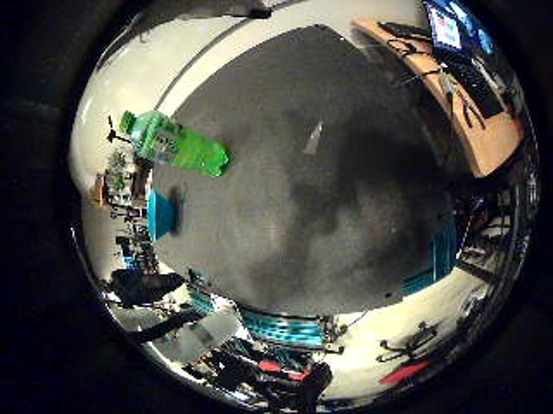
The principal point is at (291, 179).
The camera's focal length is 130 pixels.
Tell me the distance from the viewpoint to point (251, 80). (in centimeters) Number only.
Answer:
31.4
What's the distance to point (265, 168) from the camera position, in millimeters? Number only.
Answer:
221
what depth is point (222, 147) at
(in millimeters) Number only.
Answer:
240
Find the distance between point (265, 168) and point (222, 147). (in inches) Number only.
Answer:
4.5
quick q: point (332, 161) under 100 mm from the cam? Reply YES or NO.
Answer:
NO
